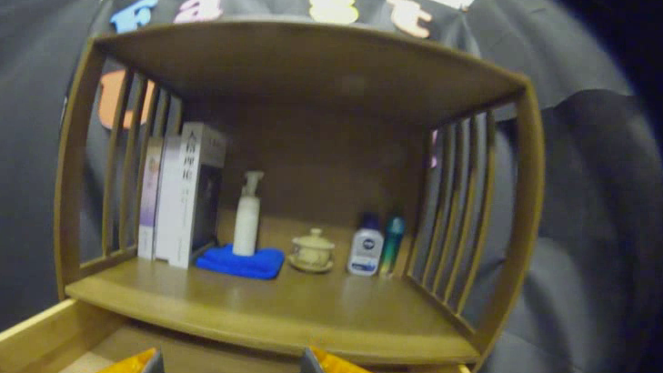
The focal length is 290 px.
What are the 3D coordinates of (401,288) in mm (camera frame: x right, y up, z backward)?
(138, -202, -496)

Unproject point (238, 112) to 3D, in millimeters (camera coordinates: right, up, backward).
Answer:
(-185, 187, -587)

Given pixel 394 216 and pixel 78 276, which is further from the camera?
pixel 394 216

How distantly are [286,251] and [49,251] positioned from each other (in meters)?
0.985

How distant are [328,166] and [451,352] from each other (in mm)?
445

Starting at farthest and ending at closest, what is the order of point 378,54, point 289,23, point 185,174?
point 185,174 > point 378,54 > point 289,23

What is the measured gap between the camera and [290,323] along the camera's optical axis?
0.289m

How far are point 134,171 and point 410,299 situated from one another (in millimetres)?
527

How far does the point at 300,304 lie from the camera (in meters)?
0.352

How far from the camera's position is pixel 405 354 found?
25.4cm

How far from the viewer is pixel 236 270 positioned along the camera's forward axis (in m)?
0.423

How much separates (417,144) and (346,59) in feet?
1.028

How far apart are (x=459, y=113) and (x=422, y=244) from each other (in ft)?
0.977

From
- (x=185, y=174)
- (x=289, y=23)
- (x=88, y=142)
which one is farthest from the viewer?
(x=88, y=142)

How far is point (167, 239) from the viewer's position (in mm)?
413

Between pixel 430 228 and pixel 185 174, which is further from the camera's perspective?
pixel 430 228

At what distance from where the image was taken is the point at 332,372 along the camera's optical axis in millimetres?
109

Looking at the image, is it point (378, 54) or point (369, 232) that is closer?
point (378, 54)

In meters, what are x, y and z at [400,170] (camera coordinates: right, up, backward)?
(0.148, 0.042, -0.609)

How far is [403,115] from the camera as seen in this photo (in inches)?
21.51

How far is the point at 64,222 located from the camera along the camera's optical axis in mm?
226

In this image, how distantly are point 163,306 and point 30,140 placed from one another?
99.8 cm

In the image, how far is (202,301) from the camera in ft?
0.978
